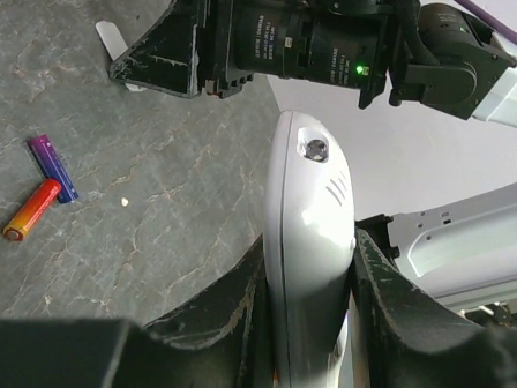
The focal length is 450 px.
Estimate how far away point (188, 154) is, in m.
0.442
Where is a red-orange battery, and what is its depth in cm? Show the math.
Position in the image: (32, 209)
Opposite edges: (8, 239), (57, 181)
Size in pixels = sqrt((57 - 8)^2 + (239 - 181)^2) = 76 px
Actual size: about 4.3 cm
Distance from the camera = focal length * actual size / size in pixels = 450 * 4.3 / 76 = 25.5 cm
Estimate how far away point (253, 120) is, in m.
0.640
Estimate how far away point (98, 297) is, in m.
0.284
